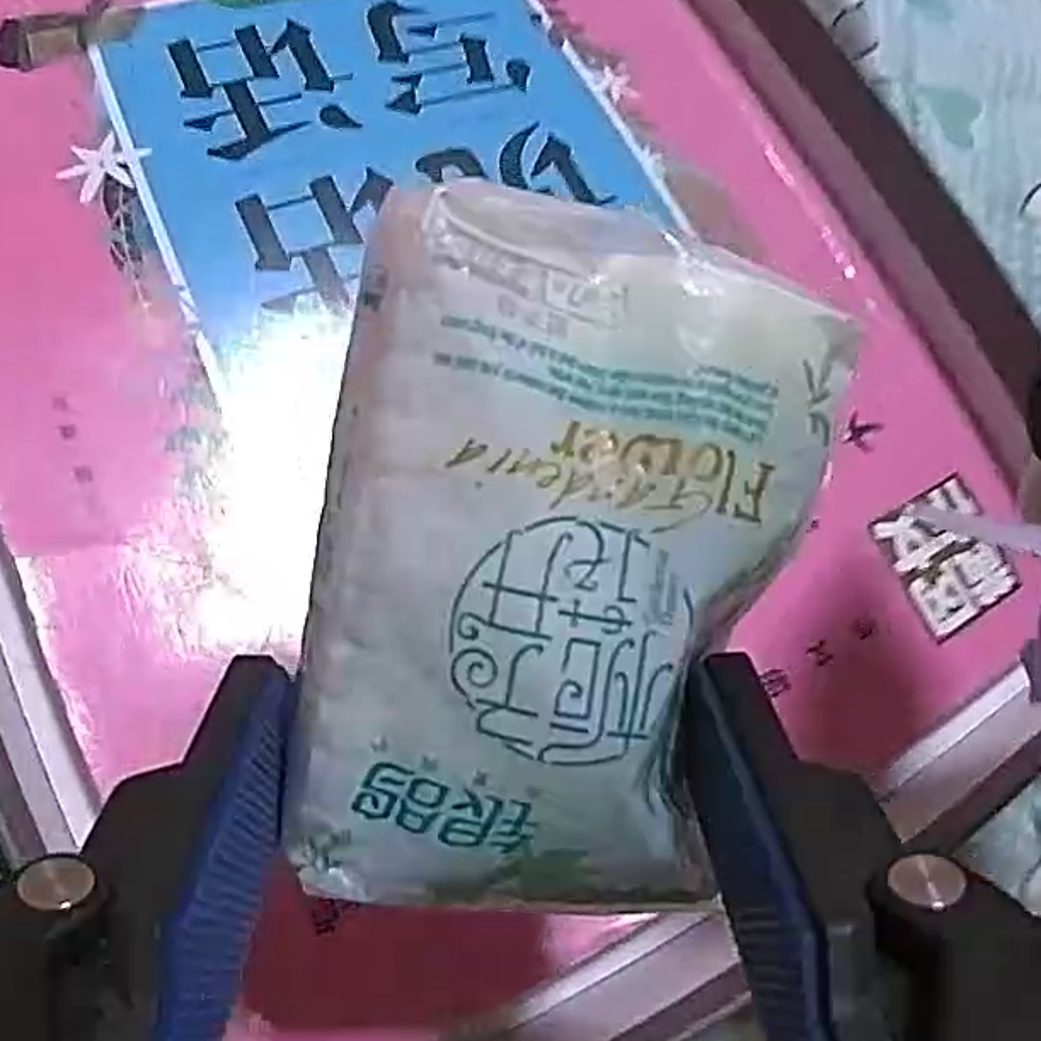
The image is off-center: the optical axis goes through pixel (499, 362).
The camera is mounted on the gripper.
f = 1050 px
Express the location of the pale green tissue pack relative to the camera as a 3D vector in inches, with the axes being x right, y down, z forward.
0.3, 0.6, 3.9
